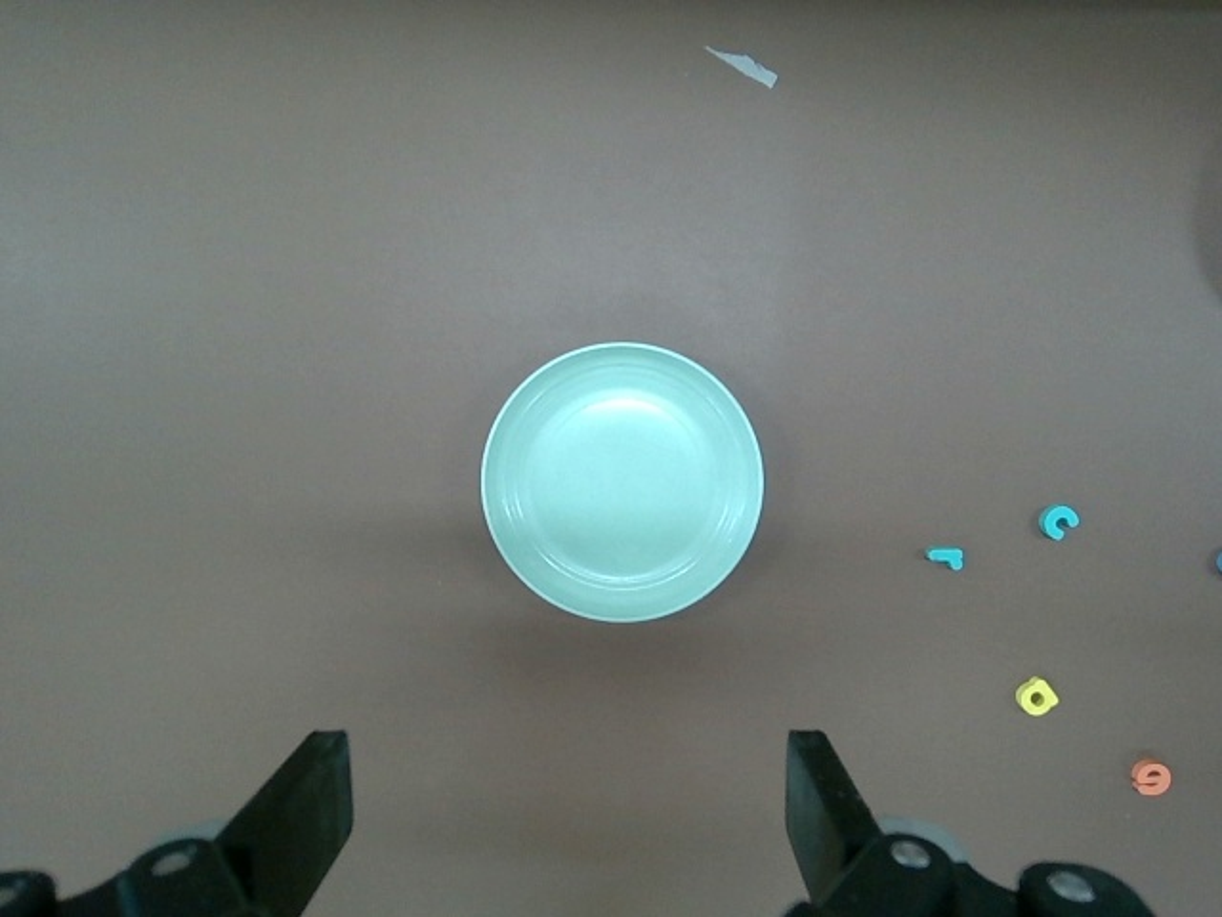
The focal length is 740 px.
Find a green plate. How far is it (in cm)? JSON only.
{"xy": [623, 394], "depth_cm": 53.2}
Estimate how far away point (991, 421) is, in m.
0.54
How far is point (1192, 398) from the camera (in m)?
0.54
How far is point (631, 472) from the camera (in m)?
0.54
